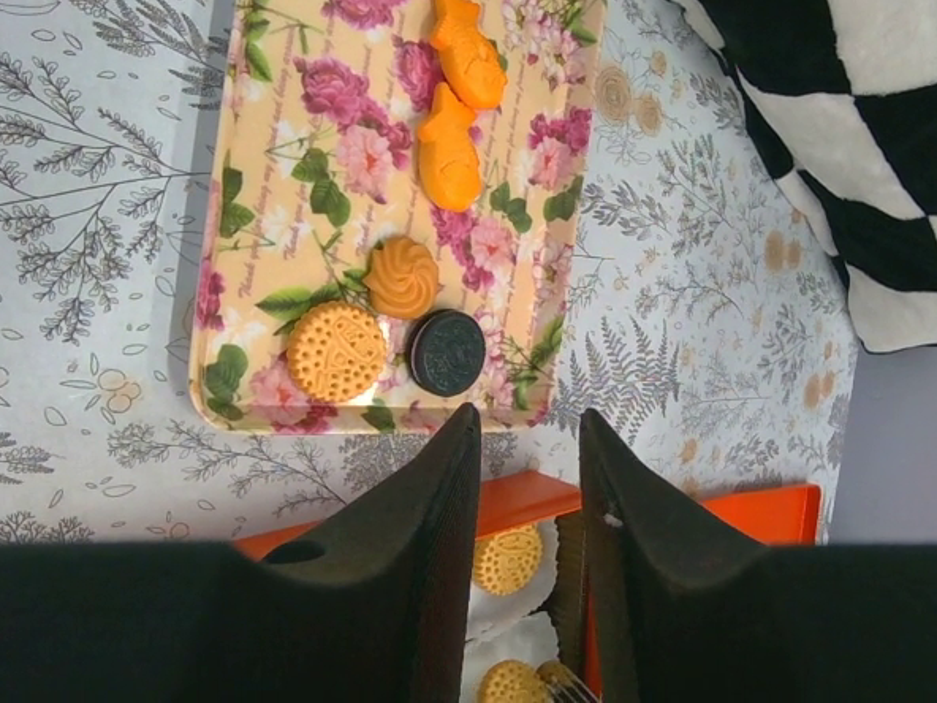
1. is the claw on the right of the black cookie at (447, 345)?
Yes
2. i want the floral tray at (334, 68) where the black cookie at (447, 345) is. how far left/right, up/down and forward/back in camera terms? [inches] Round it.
2 inches right, 5 inches down, 2 inches forward
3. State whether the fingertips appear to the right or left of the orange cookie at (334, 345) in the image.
Right
